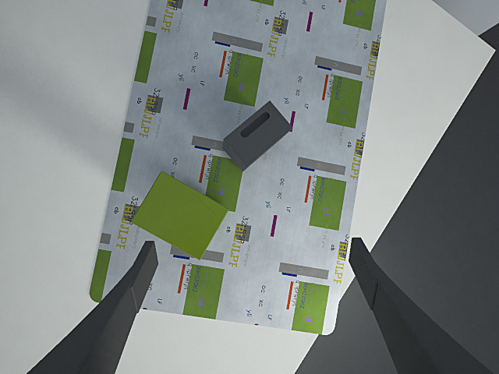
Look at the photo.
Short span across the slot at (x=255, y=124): 0.01 meters
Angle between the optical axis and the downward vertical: 7°
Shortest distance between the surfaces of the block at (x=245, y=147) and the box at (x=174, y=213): 0.06 meters
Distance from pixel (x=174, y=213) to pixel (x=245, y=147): 0.16 meters
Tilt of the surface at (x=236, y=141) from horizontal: 0°
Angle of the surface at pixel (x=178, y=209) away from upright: 90°
